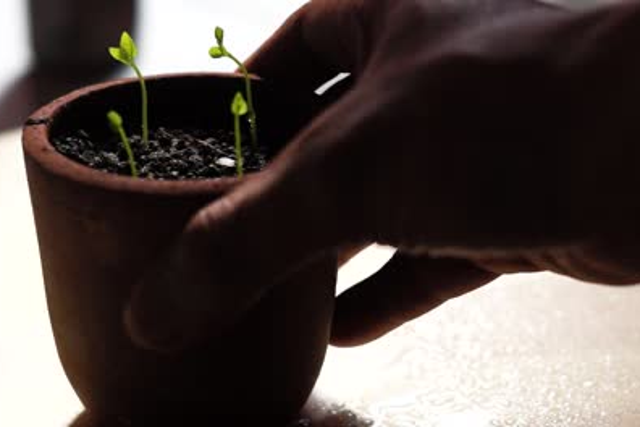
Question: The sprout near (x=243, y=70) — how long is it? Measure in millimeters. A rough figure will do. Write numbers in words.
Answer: twenty-nine millimetres

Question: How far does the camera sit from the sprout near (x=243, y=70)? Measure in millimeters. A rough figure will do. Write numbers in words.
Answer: three hundred twenty-seven millimetres

